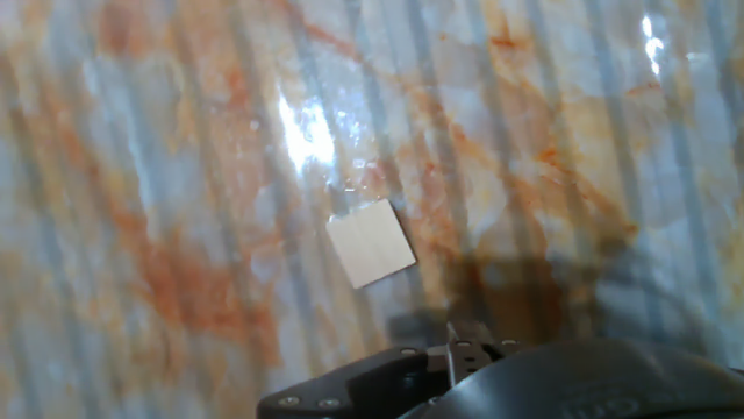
* **the small block width estimate:** 0.05 metres
